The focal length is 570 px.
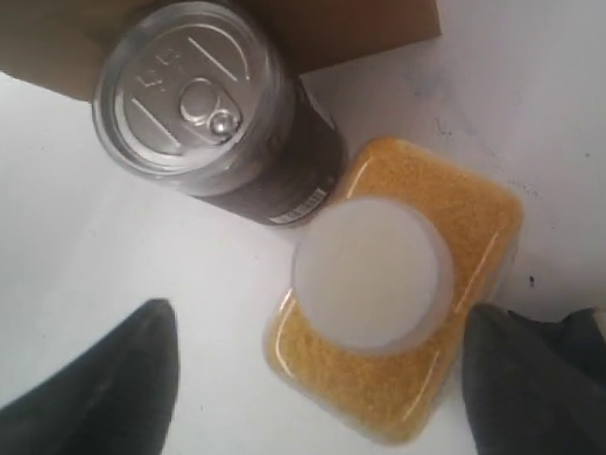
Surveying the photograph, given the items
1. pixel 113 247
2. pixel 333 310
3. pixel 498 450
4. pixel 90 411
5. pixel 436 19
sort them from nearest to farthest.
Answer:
pixel 90 411 < pixel 498 450 < pixel 333 310 < pixel 436 19 < pixel 113 247

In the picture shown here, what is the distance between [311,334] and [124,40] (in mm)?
139

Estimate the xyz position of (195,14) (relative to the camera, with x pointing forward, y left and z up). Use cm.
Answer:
(21.8, 4.1, 8.2)

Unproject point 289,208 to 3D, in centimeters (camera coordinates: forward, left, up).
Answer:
(27.9, 0.6, 0.9)

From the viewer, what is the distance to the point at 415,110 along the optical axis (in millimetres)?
313

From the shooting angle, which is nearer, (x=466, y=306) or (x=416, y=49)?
(x=466, y=306)

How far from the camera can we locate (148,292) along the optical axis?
0.35 meters

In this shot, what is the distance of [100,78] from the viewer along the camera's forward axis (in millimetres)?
225

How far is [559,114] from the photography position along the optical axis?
0.949 ft

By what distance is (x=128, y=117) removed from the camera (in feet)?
0.72

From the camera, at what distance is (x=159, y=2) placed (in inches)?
8.85

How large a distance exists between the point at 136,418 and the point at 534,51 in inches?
11.00

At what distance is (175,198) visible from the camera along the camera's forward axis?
0.35 metres

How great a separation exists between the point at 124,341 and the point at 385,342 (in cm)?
7.2

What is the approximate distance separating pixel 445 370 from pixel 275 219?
142 mm

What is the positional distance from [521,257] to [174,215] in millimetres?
198

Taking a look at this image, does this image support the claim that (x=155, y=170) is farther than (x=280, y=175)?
No

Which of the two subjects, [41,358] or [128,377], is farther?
[41,358]

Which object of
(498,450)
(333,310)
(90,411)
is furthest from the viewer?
(333,310)

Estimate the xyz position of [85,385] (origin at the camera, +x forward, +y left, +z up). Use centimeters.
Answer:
(8.5, 3.1, -2.2)

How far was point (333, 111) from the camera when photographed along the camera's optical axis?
1.073 feet

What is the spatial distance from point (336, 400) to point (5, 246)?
299 millimetres

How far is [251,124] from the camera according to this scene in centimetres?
20.7
